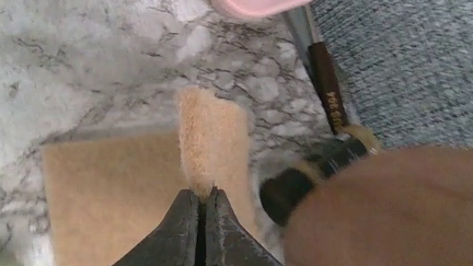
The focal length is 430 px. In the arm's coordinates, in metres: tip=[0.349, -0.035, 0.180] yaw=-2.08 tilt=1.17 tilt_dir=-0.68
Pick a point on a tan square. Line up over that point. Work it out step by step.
Tan square: at (114, 201)
Going straight down, the gripper lands at: (117, 231)
Offset right in the picture ≈ -0.003 m
Offset up in the picture ≈ 0.019 m
Picture right, in the arm's axes = (cos(yaw), sin(yaw)) = (cos(-2.08), sin(-2.08)) = (-0.487, -0.873)
Picture up, in the arm's axes = (-sin(yaw), cos(yaw)) = (0.873, -0.487)
Move = offset right · picture right + offset up · picture up = -0.003 · (-0.487, -0.873) + 0.019 · (0.873, -0.487) = (0.018, -0.007) m
Target = tip + move = (0.349, -0.035) + (0.018, -0.007) = (0.367, -0.042) m
Length of the move = √(0.018² + (-0.007)²) = 0.019 m
Lined up before moving (within 0.02 m)? 0.019 < 0.02, so yes
